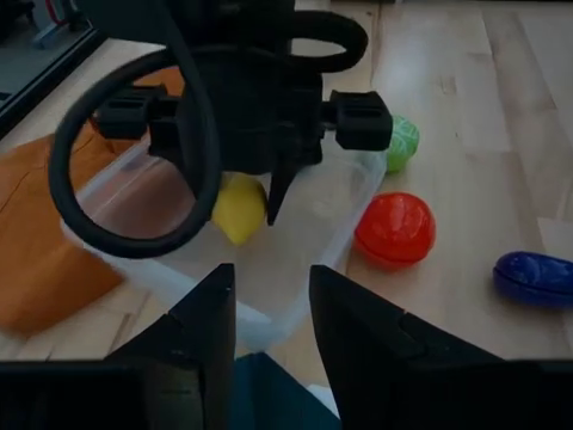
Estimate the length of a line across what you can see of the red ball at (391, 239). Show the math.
Physical size ≈ 5.5 cm
Opposite edges: (375, 264), (418, 198)
Apparent size = √((418 - 375)² + (264 - 198)²) = 79 px
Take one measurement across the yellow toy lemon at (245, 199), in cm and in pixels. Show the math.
Physical size ≈ 4.5 cm
Opposite edges: (219, 226), (261, 184)
Apparent size = √((261 - 219)² + (226 - 184)²) = 59 px
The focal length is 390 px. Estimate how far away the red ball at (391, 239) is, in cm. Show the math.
Distance from the camera = focal length · physical size / apparent size = 390 · 5.5 / 79 = 27.2 cm
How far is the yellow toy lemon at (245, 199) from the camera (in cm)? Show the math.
Distance from the camera = focal length · physical size / apparent size = 390 · 4.5 / 59 = 29.7 cm
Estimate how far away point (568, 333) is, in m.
0.243
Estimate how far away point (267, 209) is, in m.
0.297
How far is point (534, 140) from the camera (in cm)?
36.2
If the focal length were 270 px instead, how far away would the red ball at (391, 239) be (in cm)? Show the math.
Distance from the camera = focal length · physical size / apparent size = 270 · 5.5 / 79 = 18.8 cm
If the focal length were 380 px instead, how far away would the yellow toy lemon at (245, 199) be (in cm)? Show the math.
Distance from the camera = focal length · physical size / apparent size = 380 · 4.5 / 59 = 29.0 cm
